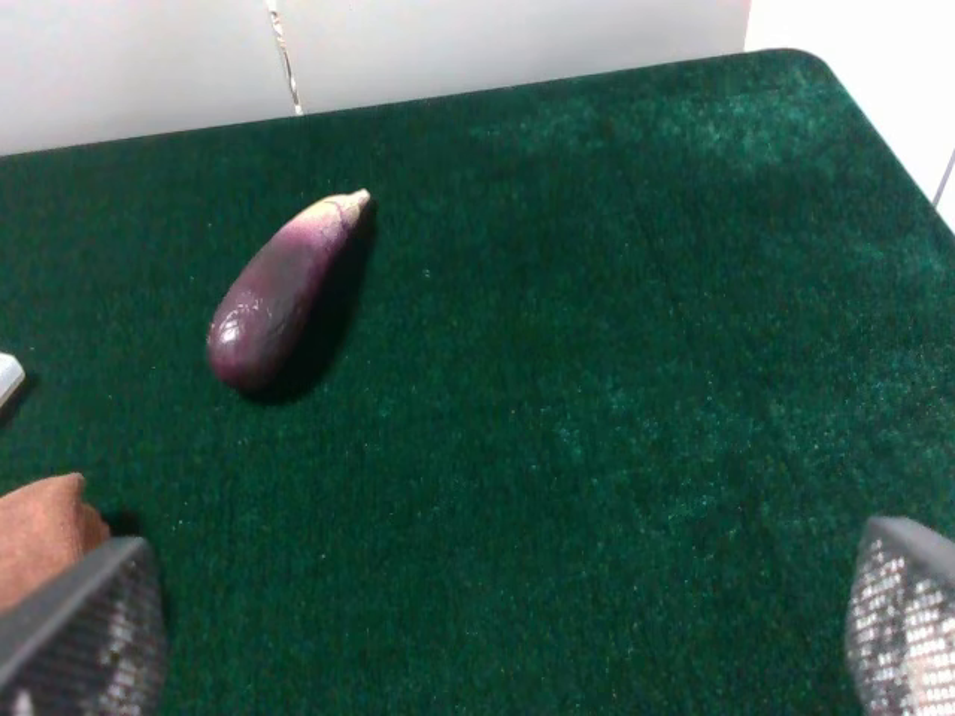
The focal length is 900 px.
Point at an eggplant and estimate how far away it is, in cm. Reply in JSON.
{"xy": [260, 319], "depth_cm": 47.4}
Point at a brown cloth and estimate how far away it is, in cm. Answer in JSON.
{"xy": [51, 528], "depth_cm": 39.6}
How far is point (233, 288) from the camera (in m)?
0.488
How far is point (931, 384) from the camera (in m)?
0.462
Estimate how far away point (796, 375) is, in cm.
47.3
